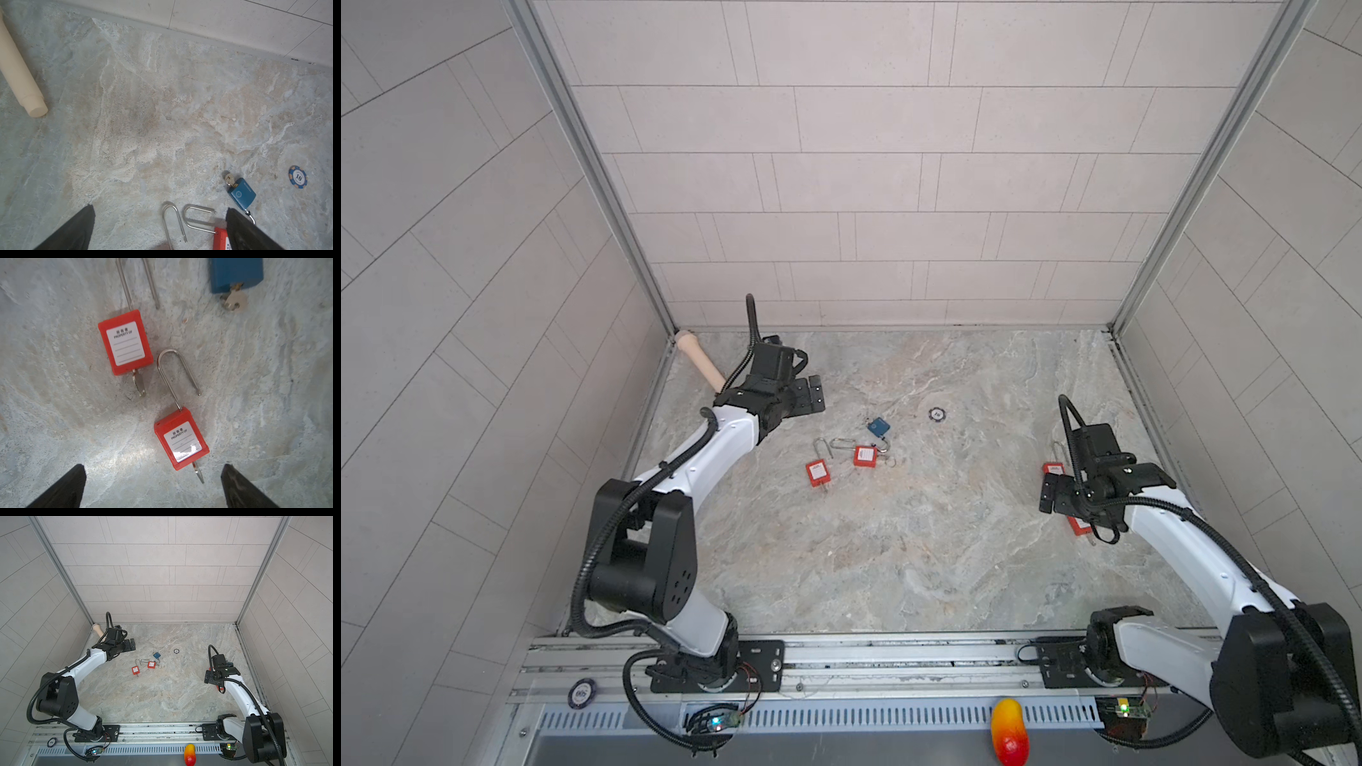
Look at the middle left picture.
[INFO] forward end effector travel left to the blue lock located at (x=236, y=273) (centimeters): 10
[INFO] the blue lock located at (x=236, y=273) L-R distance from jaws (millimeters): right: 80
